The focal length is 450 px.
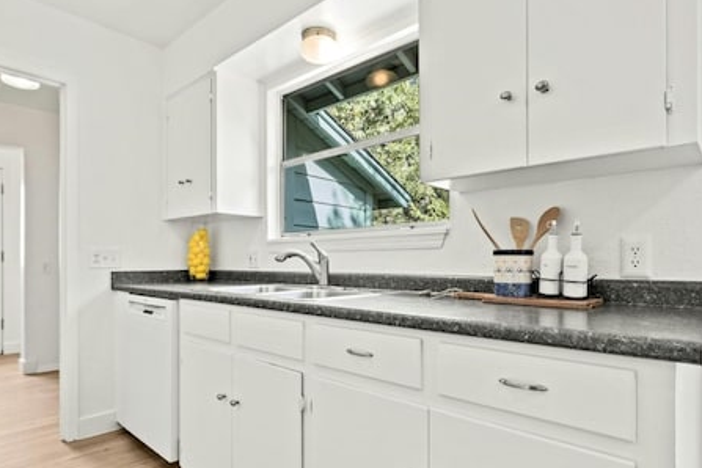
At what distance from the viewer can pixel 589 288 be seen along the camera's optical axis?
1374 millimetres

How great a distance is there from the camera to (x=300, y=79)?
2568mm

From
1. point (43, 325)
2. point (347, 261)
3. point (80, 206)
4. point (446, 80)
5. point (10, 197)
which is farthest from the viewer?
point (10, 197)

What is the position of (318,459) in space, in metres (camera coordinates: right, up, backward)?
(-0.10, -0.69, -1.36)

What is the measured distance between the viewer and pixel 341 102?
2.48 metres

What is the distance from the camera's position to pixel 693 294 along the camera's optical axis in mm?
1201

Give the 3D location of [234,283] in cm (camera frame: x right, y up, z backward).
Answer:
(-73, -31, -279)

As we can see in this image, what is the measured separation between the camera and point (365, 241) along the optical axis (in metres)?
2.12

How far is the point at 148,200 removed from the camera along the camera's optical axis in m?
2.93

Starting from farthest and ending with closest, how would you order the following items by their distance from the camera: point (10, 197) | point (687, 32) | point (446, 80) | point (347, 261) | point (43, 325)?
1. point (10, 197)
2. point (43, 325)
3. point (347, 261)
4. point (446, 80)
5. point (687, 32)

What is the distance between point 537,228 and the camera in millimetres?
1485

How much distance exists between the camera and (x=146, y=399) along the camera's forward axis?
2261 millimetres

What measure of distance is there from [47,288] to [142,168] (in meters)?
2.17

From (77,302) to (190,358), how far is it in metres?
1.10

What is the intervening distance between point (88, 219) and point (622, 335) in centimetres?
276

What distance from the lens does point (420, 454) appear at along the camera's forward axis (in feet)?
3.62

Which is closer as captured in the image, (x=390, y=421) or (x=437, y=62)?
(x=390, y=421)

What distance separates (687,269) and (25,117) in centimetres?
503

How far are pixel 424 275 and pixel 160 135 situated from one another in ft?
6.94

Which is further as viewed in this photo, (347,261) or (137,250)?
(137,250)

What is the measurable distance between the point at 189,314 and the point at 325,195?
97cm

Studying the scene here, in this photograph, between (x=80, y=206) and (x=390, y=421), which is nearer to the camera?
(x=390, y=421)

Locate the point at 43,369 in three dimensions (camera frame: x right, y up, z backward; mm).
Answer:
(-2804, -1240, -4001)
